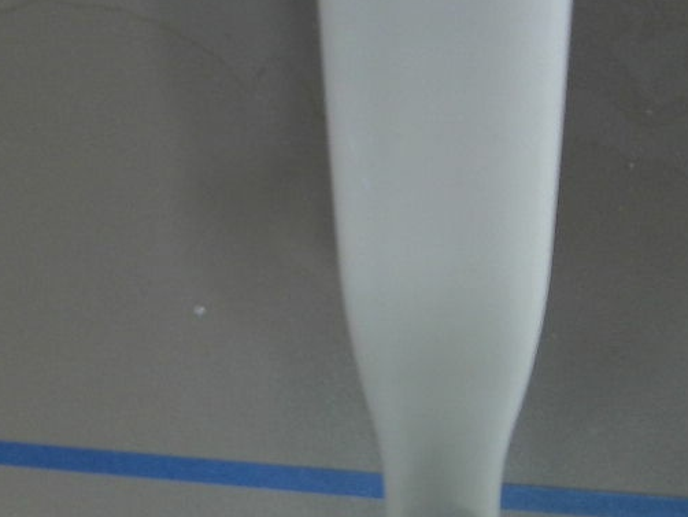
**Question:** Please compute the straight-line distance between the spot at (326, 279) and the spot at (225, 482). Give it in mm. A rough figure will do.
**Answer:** 84

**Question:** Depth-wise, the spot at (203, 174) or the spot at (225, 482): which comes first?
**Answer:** spot at (203, 174)

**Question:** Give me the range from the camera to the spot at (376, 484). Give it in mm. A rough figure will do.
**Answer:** 209

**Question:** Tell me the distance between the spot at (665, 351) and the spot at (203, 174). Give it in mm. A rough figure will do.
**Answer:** 139

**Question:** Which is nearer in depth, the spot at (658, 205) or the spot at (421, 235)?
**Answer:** spot at (421, 235)

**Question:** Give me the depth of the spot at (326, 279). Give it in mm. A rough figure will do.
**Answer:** 182

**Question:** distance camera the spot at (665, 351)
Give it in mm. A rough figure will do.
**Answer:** 176

